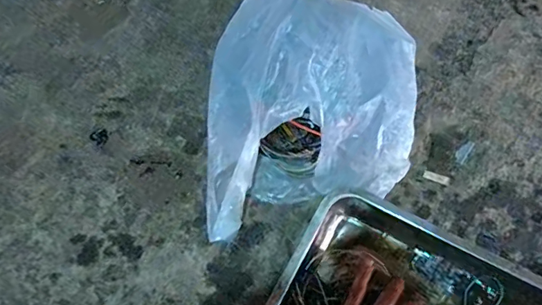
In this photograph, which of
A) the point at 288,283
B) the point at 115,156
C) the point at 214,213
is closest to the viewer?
the point at 288,283

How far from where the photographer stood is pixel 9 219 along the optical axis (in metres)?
0.649

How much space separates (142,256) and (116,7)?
399mm

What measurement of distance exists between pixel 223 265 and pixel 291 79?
246 millimetres

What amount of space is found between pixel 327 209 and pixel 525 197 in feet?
0.839

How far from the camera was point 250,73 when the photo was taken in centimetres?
57.0

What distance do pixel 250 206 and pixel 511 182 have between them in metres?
0.339

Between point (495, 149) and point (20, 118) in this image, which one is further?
point (20, 118)

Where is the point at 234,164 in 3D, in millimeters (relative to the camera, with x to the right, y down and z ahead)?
(-42, 15, 578)

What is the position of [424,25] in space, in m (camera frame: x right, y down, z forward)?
(0.226, -0.185, 0.644)

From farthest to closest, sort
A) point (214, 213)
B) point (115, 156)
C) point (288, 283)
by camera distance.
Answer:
point (115, 156), point (214, 213), point (288, 283)

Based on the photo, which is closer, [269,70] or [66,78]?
[269,70]

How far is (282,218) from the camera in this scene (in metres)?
0.595

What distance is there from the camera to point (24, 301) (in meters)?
0.608

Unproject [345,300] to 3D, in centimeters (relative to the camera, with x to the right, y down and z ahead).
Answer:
(8.2, 16.0, 49.5)

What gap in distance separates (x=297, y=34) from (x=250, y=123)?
12.2 centimetres

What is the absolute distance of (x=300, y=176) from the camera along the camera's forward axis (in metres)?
0.594

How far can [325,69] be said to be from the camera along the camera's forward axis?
531 millimetres

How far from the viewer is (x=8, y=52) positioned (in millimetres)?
739

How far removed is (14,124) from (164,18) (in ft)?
0.865

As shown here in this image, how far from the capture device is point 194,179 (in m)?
0.633

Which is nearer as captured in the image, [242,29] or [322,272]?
[322,272]

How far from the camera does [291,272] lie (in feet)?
1.714
